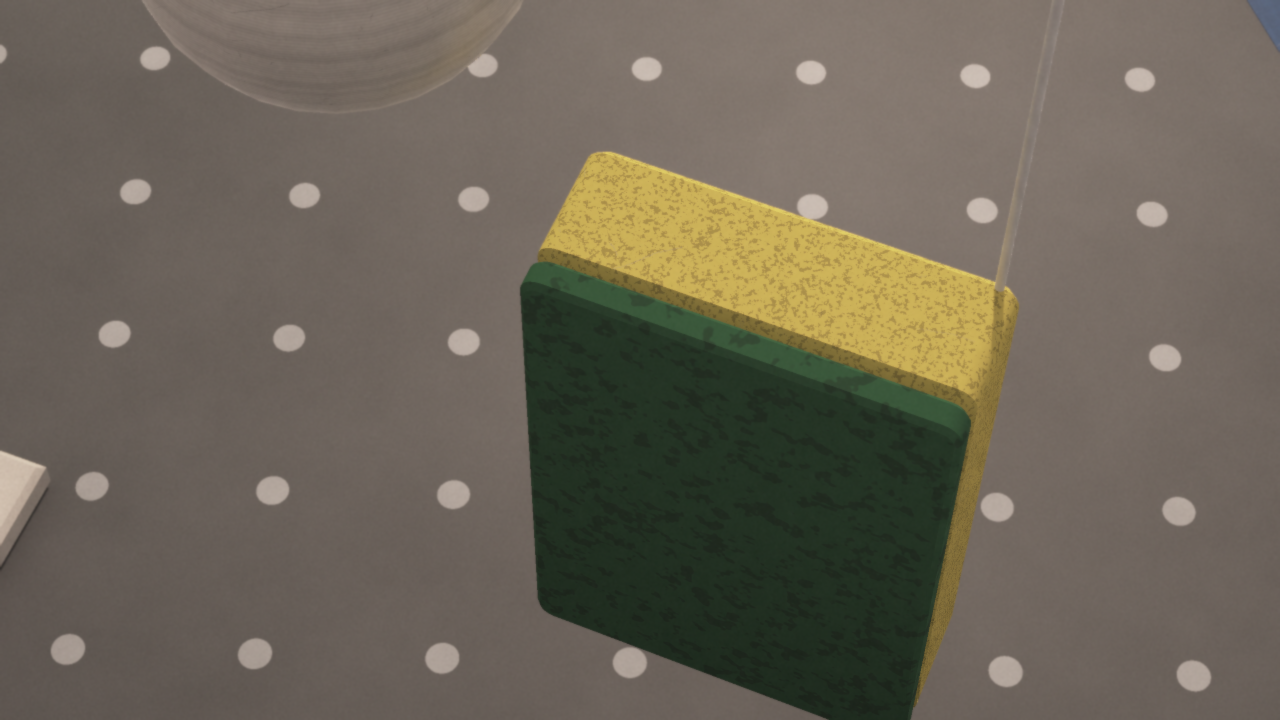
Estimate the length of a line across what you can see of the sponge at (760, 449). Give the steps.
Real size ≈ 8.4 cm
Edge pixels: (524, 369), (972, 521)
Size in the image = √((972 - 524)² + (521 - 369)²) = 473 px
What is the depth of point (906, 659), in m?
0.49
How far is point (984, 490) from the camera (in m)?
0.85
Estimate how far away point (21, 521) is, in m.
0.84
